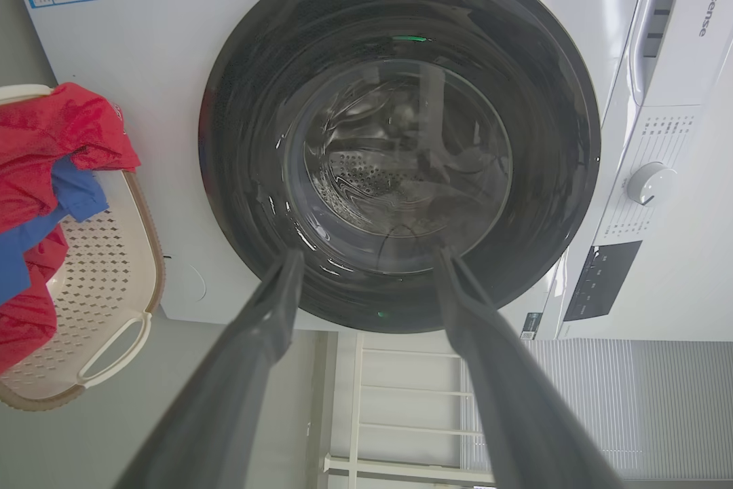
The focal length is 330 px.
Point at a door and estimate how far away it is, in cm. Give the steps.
Location: (235, 170)
Edge pixels: (201, 166), (598, 166)
Span in the image = 598 − 201 = 397 px
Actual span ≈ 48.6 cm
Depth = focal length × actual span ÷ span in the image = 330 × 48.6 ÷ 397 = 40.4 cm
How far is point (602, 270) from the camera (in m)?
0.51
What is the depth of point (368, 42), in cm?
35.5
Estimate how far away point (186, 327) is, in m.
0.74
